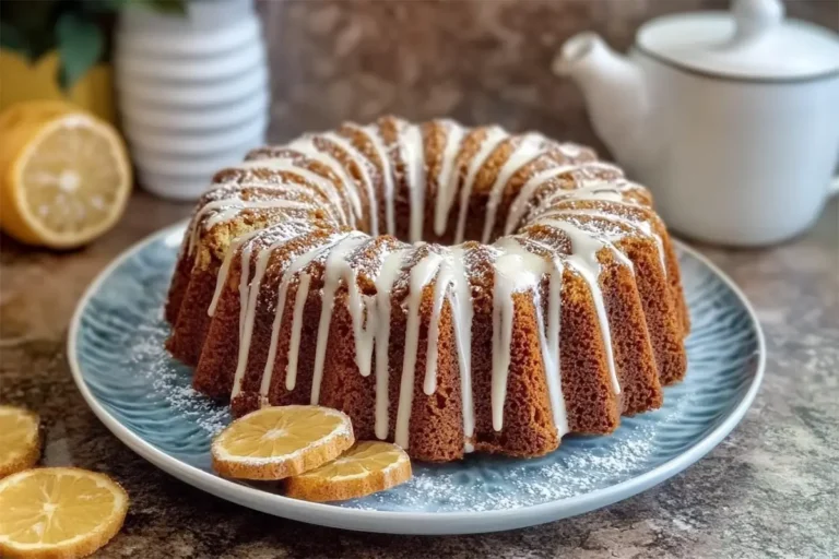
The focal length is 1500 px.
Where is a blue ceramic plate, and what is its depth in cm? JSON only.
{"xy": [434, 491], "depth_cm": 66.1}
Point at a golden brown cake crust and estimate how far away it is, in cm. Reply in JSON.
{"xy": [418, 305], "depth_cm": 66.3}
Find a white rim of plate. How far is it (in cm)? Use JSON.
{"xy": [405, 520], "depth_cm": 62.1}
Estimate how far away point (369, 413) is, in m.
0.68
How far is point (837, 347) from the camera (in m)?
0.81
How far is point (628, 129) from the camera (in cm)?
90.2
